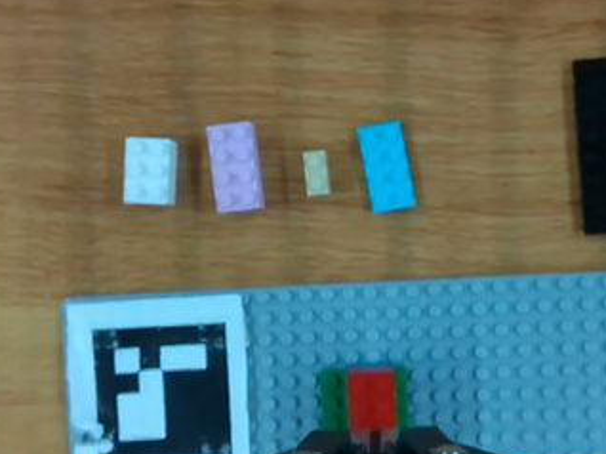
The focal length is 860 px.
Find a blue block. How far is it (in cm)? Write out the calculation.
Location: (383, 145)
Edges: (378, 124), (395, 210)
Span in pixels = √((395 − 378)² + (210 − 124)²) = 88 px
Physical span ≈ 3.2 cm
Depth = focal length × physical span / span in pixels = 860 × 3.2 / 88 = 31.3 cm
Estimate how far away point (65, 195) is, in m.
0.326
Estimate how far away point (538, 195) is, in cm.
31.9
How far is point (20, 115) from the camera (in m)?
0.326
